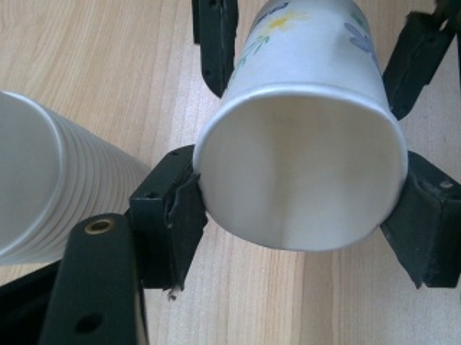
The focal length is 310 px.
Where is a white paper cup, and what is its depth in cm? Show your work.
Pixel: (301, 147)
Edges: (208, 125), (396, 125)
Size in the image = 396 - 208 = 188 px
Real size ≈ 4.8 cm
Depth = focal length * real size / size in the image = 310 * 4.8 / 188 = 7.9 cm
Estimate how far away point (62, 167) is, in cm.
12.4
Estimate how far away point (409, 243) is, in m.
0.09
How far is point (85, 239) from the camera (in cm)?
6.8
